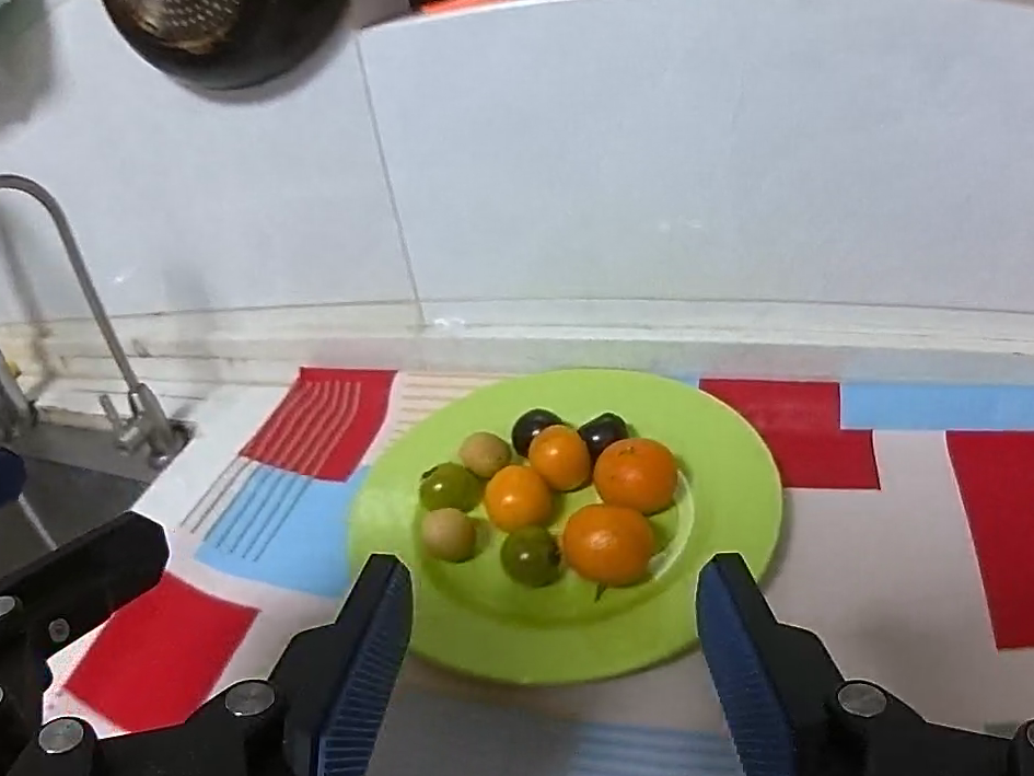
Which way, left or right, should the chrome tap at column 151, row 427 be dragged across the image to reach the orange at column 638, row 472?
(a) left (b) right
(b)

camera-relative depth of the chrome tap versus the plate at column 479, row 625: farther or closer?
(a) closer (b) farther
(b)

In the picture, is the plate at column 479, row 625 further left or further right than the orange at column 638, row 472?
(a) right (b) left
(b)

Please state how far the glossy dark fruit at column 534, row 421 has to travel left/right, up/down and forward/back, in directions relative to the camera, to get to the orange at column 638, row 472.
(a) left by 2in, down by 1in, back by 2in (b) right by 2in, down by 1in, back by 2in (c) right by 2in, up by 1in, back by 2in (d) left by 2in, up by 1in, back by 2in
(b)

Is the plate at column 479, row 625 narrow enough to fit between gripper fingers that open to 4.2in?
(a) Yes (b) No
(b)

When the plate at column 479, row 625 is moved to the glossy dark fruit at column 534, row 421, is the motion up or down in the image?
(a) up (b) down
(a)

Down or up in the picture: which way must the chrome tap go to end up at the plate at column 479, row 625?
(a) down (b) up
(a)

